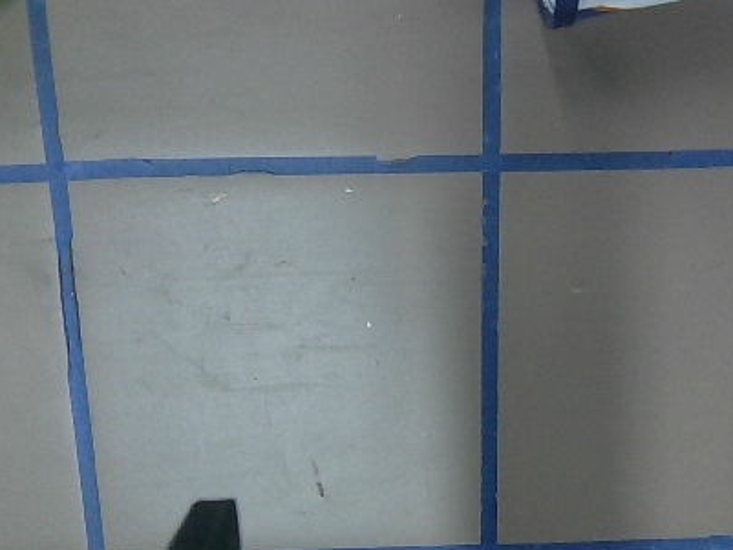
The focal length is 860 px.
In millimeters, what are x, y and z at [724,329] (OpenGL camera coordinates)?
(210, -32, -485)

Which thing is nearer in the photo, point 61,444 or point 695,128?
point 695,128

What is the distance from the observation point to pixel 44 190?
19.27 inches

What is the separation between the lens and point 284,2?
0.46 meters

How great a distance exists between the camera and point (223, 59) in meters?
0.47

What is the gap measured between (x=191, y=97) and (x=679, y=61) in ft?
0.87

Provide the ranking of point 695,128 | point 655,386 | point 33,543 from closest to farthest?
point 695,128, point 655,386, point 33,543

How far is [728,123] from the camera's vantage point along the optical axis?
1.518 ft

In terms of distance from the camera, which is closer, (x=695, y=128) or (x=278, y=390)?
(x=695, y=128)

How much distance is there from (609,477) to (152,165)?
32.3 cm

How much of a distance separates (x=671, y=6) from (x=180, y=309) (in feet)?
1.05

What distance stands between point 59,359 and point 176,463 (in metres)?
0.09

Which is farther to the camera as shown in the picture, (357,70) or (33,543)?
(33,543)

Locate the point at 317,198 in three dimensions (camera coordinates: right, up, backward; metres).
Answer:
(-0.027, 0.043, -0.483)

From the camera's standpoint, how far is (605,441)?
0.50m

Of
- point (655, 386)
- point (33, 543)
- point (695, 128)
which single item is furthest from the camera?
point (33, 543)

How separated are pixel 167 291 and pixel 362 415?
13.4cm

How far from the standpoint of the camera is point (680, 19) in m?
0.45

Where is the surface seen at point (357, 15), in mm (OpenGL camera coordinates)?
(-4, 138, -462)

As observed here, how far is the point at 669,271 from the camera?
48.1 cm

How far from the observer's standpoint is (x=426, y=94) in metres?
0.47

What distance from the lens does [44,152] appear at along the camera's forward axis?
0.48 m

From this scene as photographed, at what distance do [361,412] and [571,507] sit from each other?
0.467ft
